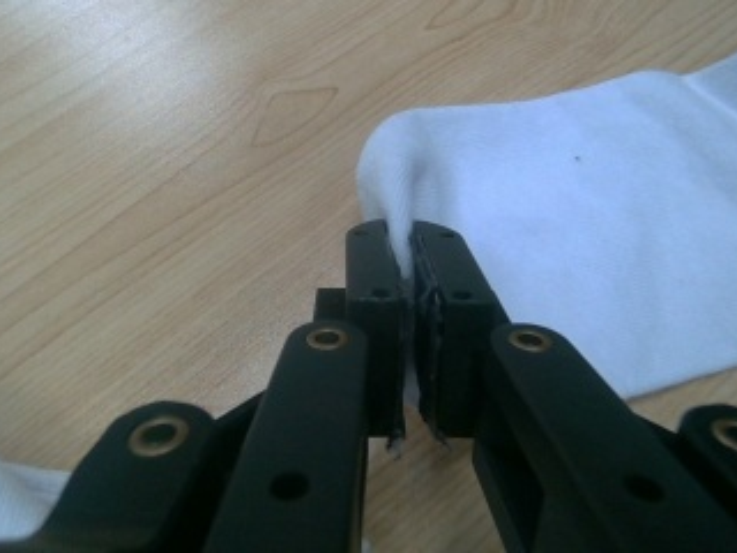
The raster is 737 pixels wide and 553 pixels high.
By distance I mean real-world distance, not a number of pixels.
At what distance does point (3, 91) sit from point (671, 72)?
20.6 centimetres

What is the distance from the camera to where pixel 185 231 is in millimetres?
133

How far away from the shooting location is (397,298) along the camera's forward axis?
8.1 centimetres

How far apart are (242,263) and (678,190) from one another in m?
0.113

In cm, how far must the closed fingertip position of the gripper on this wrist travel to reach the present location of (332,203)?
3.7

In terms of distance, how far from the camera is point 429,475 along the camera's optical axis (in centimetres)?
10.6

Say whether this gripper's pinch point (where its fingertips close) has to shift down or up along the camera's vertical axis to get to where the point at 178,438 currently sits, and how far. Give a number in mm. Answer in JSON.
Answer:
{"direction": "down", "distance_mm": 18}

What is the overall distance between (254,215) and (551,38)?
108 millimetres

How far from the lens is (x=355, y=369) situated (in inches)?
2.69

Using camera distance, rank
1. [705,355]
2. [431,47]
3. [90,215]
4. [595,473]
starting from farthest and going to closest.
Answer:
[431,47]
[90,215]
[705,355]
[595,473]

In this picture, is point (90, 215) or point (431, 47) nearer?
point (90, 215)

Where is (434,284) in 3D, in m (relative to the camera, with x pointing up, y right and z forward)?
(-0.001, 0.011, 0.086)

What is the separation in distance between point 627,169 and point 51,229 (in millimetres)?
154

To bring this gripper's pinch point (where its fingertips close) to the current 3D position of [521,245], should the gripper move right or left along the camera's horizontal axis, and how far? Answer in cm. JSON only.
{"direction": "right", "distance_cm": 2.5}

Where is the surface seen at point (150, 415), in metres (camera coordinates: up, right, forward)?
(-0.018, -0.028, 0.063)

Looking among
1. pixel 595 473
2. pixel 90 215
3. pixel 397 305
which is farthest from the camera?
pixel 90 215

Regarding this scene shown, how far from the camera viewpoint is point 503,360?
0.070 m

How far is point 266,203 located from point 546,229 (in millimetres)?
72

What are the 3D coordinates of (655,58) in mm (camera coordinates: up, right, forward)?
(66, 87, 151)

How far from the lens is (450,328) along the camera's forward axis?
0.079m

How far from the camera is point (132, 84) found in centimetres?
15.5

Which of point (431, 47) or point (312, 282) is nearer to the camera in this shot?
point (312, 282)

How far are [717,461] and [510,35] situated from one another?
14.0cm

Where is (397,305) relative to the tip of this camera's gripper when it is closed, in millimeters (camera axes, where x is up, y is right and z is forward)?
(-3, -5, -31)

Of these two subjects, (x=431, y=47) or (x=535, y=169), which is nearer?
(x=535, y=169)

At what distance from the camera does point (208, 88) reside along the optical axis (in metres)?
0.153

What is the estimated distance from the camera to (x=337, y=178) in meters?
0.138
